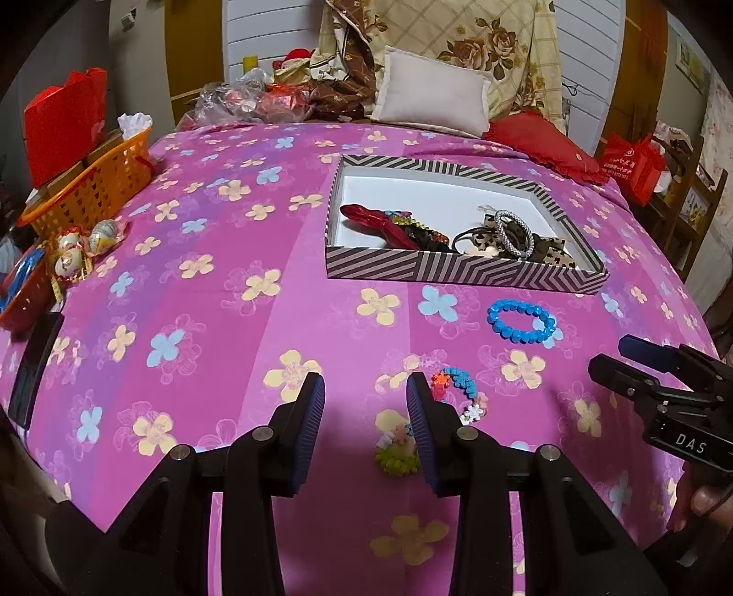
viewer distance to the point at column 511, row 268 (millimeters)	236
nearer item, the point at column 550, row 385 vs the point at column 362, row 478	point at column 362, row 478
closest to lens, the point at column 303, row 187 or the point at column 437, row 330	point at column 437, row 330
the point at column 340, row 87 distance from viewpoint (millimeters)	710
